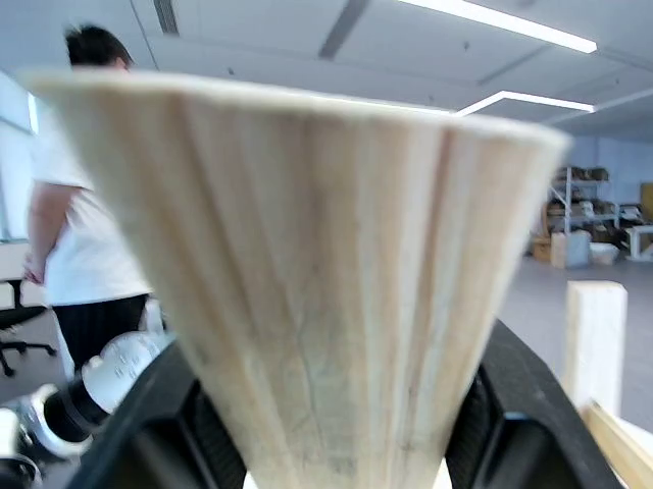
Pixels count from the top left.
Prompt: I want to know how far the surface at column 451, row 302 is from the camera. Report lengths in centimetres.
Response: 4.7

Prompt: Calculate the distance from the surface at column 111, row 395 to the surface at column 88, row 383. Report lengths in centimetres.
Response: 2.9

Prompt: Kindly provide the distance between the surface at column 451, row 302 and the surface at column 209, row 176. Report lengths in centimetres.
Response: 3.8

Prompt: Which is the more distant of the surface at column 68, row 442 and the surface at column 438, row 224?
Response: surface at column 68, row 442

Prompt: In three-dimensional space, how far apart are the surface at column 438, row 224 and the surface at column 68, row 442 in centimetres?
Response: 41.5

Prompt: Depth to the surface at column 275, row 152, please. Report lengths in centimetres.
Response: 3.6

